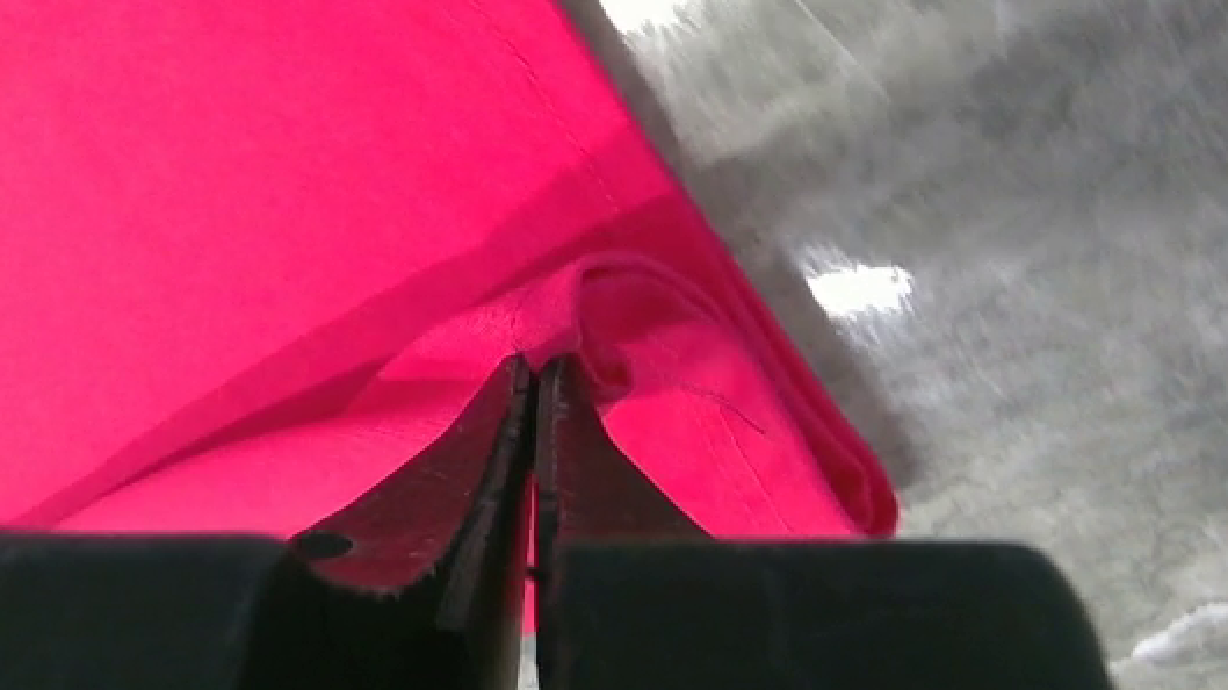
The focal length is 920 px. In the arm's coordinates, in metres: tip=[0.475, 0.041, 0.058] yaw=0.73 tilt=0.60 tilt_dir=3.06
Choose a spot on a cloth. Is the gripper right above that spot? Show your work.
Cloth: pixel (214, 147)
Where the gripper would land: (584, 329)
Error right in the picture ≈ -0.100 m
Error up in the picture ≈ 0.016 m
Picture right, in the arm's axes = (cos(yaw), sin(yaw)) = (cos(0.73), sin(0.73)) = (0.745, 0.667)
Picture up, in the arm's axes = (-sin(yaw), cos(yaw)) = (-0.667, 0.745)
Move = error right × picture right + error up × picture up = -0.100 × (0.745, 0.667) + 0.016 × (-0.667, 0.745) = (-0.085, -0.055) m
Target = tip + move = (0.475, 0.041) + (-0.085, -0.055) = (0.390, -0.014) m
Length of the move = √((-0.085)² + (-0.055)²) = 0.101 m
Lined up (within 0.02 m)? 0.101 ≥ 0.02, so no
